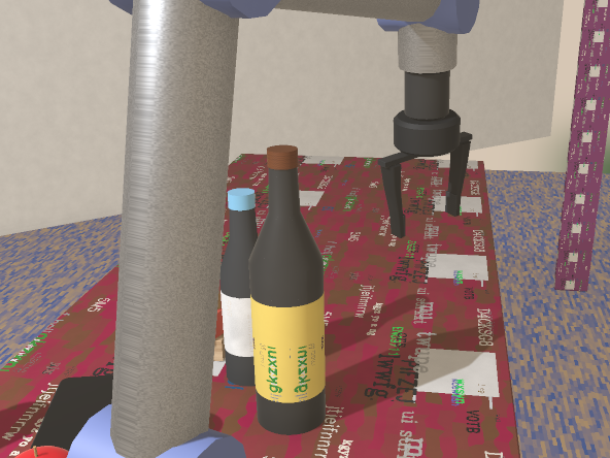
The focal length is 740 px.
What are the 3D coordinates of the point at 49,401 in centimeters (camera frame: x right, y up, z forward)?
(-29.3, -19.8, 85.8)

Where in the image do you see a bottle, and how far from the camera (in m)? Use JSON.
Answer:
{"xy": [238, 288], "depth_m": 0.833}

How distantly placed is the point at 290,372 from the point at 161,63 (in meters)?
0.442

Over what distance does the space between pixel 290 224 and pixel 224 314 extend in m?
0.189

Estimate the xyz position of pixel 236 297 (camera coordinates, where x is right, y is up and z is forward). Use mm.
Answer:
(-77, -78, 838)

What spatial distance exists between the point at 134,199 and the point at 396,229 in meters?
0.425

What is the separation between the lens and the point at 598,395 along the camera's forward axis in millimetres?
2321

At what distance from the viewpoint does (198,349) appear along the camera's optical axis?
415mm

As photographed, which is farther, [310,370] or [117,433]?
[310,370]

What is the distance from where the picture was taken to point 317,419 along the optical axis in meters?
0.791

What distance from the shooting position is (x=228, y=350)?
872 mm

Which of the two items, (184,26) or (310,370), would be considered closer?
(184,26)

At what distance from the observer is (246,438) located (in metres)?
0.778

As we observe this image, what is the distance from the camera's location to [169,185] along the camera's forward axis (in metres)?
0.392

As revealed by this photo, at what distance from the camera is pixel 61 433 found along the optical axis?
78.4cm

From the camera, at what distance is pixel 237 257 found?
830 millimetres

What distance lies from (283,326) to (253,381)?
16.3cm
